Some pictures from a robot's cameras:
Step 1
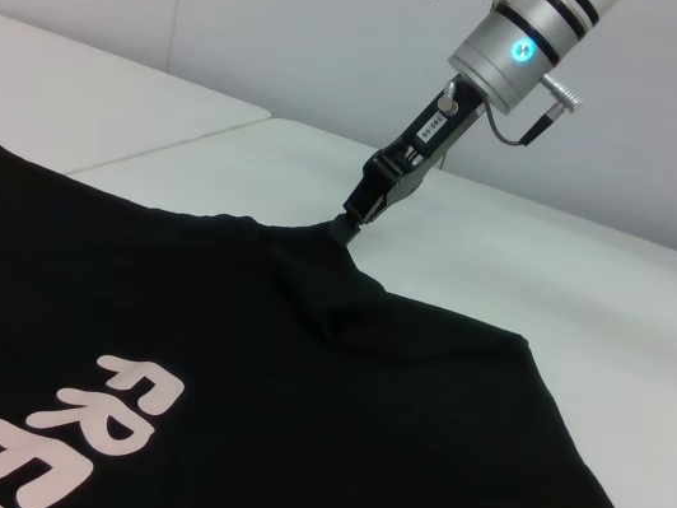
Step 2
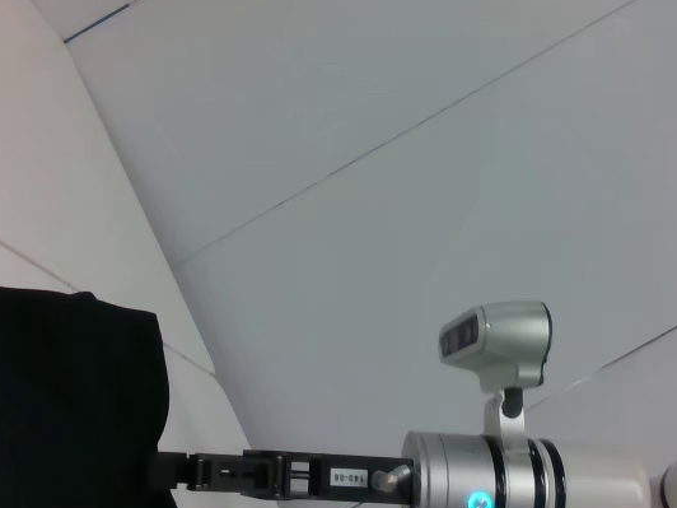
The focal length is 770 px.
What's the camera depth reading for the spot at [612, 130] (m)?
around 0.906 meters
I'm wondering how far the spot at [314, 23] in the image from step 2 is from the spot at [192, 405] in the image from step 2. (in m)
around 0.546 meters
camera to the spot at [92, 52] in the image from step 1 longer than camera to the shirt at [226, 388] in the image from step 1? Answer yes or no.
yes
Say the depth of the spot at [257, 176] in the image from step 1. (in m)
around 0.691 meters
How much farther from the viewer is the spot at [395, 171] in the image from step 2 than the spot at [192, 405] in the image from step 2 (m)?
around 0.216 meters
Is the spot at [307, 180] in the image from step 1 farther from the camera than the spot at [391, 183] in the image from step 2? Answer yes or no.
no
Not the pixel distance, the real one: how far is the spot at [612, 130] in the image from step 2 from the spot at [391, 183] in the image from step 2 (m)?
around 0.256 meters
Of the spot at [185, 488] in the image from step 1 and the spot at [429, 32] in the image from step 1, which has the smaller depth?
the spot at [185, 488] in the image from step 1
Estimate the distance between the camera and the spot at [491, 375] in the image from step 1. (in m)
around 0.450 meters
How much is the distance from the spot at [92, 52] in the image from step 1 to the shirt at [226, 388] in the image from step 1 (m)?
around 0.688 meters
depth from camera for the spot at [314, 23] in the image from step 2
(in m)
around 1.022 meters
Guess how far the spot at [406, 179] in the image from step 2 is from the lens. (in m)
around 0.935 meters
